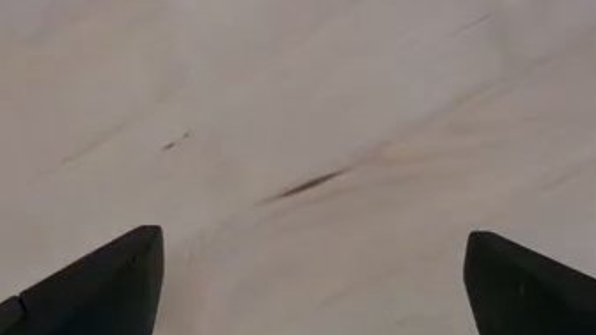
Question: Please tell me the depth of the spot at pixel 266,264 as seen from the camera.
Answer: 218 millimetres.

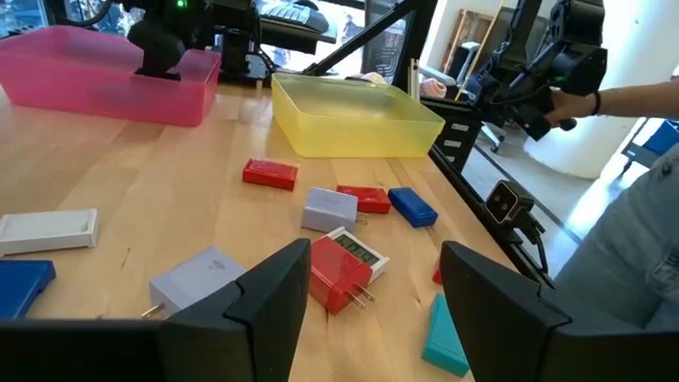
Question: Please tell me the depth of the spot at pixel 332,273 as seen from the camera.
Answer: 285 millimetres.

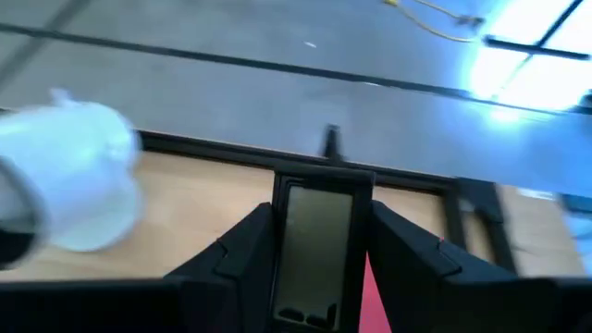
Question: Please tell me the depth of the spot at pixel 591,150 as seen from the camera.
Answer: 1705 millimetres.

